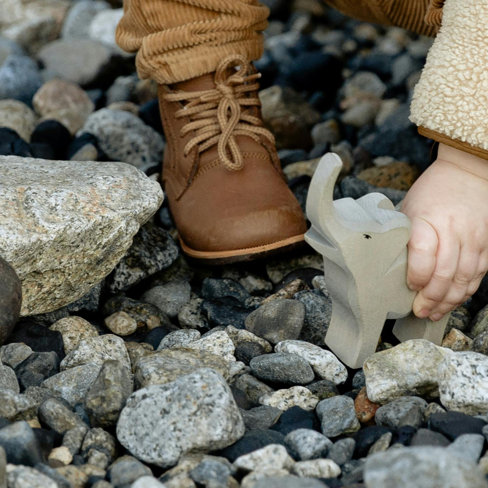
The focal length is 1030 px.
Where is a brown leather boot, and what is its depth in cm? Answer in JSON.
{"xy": [224, 169], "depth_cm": 67.1}
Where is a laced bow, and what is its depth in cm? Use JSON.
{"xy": [224, 113], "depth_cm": 67.6}
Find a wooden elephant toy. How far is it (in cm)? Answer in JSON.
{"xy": [363, 267], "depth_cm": 52.5}
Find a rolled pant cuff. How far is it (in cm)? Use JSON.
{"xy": [194, 60], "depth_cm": 67.0}
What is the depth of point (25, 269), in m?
0.551
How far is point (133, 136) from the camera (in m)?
0.798
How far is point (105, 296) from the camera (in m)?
0.625
